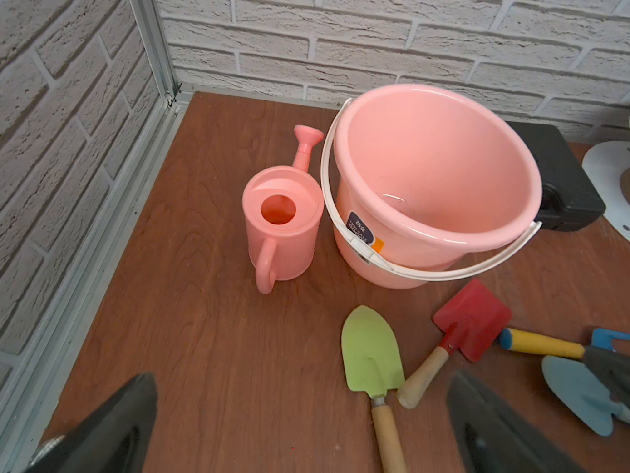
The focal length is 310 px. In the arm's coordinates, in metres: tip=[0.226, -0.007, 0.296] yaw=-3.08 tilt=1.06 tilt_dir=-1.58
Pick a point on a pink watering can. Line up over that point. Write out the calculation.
Pink watering can: pixel (284, 203)
Going straight down, the gripper lands at: (274, 415)
Error right in the picture ≈ 0.000 m
Error up in the picture ≈ 0.199 m
Picture right, in the arm's axes = (cos(yaw), sin(yaw)) = (cos(-3.08), sin(-3.08)) = (-0.998, -0.062)
Picture up, in the arm's axes = (-sin(yaw), cos(yaw)) = (0.062, -0.998)
Move = error right × picture right + error up × picture up = 0.000 × (-0.998, -0.062) + 0.199 × (0.062, -0.998) = (0.012, -0.199) m
Target = tip + move = (0.226, -0.007) + (0.012, -0.199) = (0.238, -0.206) m
Length of the move = √(0.012² + (-0.199)²) = 0.199 m
Lined up before the move (within 0.02 m)? 0.199 ≥ 0.02, so no
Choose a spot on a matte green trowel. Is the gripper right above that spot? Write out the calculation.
Matte green trowel: pixel (369, 345)
Going straight down, the gripper lands at: (274, 415)
Error right in the picture ≈ 0.118 m
Error up in the picture ≈ 0.070 m
Picture right, in the arm's axes = (cos(yaw), sin(yaw)) = (cos(-3.08), sin(-3.08)) = (-0.998, -0.062)
Picture up, in the arm's axes = (-sin(yaw), cos(yaw)) = (0.062, -0.998)
Move = error right × picture right + error up × picture up = 0.118 × (-0.998, -0.062) + 0.070 × (0.062, -0.998) = (-0.113, -0.077) m
Target = tip + move = (0.226, -0.007) + (-0.113, -0.077) = (0.113, -0.084) m
Length of the move = √((-0.113)² + (-0.077)²) = 0.137 m
Lined up (within 0.02 m)? 0.137 ≥ 0.02, so no
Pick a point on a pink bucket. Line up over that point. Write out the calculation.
Pink bucket: pixel (438, 191)
Going straight down, the gripper lands at: (274, 415)
Error right in the picture ≈ 0.224 m
Error up in the picture ≈ 0.252 m
Picture right, in the arm's axes = (cos(yaw), sin(yaw)) = (cos(-3.08), sin(-3.08)) = (-0.998, -0.062)
Picture up, in the arm's axes = (-sin(yaw), cos(yaw)) = (0.062, -0.998)
Move = error right × picture right + error up × picture up = 0.224 × (-0.998, -0.062) + 0.252 × (0.062, -0.998) = (-0.208, -0.265) m
Target = tip + move = (0.226, -0.007) + (-0.208, -0.265) = (0.018, -0.272) m
Length of the move = √((-0.208)² + (-0.265)²) = 0.337 m
Lined up before the move (within 0.02 m)? 0.337 ≥ 0.02, so no
